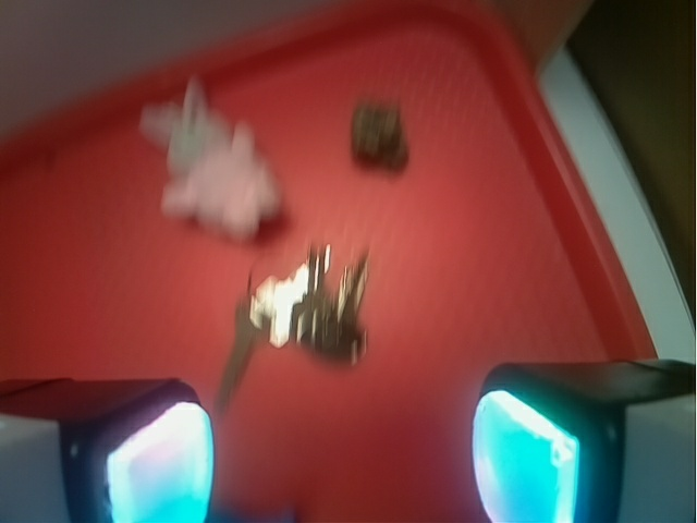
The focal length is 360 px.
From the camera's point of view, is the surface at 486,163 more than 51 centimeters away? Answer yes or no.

No.

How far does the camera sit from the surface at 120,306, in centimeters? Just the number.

20.9

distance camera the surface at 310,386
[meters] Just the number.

0.194

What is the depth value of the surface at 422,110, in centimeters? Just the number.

21.5

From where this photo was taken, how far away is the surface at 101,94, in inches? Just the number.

8.7

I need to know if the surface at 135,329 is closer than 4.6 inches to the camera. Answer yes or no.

No.

